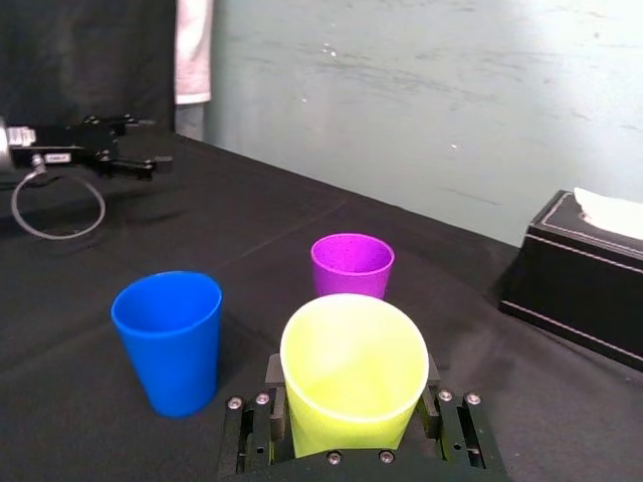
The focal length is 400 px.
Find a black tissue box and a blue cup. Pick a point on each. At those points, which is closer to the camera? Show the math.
Black tissue box: at (573, 283), depth ≈ 33.7 cm
Blue cup: at (166, 313), depth ≈ 27.5 cm
Comparison: 27.5 < 33.7
Closer to the camera: blue cup
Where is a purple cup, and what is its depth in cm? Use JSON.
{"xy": [352, 261], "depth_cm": 34.5}
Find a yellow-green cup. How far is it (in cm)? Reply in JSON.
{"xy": [354, 353], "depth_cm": 18.6}
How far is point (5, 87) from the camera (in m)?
0.712
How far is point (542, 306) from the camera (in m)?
0.361
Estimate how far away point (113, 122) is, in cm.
46.7
